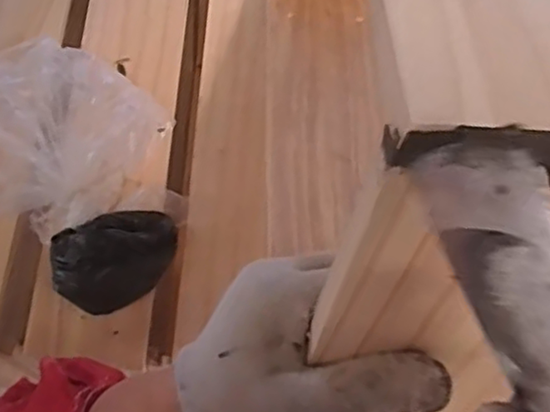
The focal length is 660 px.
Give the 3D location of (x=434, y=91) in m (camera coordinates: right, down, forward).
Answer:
(0.037, -0.028, 0.171)

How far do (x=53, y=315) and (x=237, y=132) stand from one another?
22.0cm

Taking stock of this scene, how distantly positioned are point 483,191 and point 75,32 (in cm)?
53.3

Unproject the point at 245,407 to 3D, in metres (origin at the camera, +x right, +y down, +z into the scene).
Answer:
(-0.013, 0.078, 0.262)

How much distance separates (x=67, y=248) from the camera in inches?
19.18

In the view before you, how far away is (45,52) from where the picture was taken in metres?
0.530

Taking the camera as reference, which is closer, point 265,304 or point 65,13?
point 265,304

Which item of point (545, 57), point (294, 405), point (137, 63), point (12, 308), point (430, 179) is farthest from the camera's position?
point (137, 63)

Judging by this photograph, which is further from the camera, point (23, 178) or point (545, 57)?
point (23, 178)

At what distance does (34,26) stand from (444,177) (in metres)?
0.546

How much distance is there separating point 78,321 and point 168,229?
10.2cm

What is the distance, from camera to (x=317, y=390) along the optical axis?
0.838 ft

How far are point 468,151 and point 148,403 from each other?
0.633 ft

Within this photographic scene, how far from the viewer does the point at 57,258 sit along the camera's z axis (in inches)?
19.22

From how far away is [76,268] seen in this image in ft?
1.596

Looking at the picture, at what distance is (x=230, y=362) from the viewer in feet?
0.880

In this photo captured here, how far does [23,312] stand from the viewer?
1.621 feet

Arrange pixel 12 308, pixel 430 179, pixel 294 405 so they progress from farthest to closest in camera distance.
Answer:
pixel 12 308
pixel 294 405
pixel 430 179

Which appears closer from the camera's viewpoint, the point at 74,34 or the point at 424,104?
the point at 424,104

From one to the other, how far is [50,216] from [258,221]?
0.174 meters

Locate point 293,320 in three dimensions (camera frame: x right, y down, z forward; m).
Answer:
(0.006, 0.044, 0.264)

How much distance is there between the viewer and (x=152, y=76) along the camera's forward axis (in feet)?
1.952

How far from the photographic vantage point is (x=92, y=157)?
50.0cm
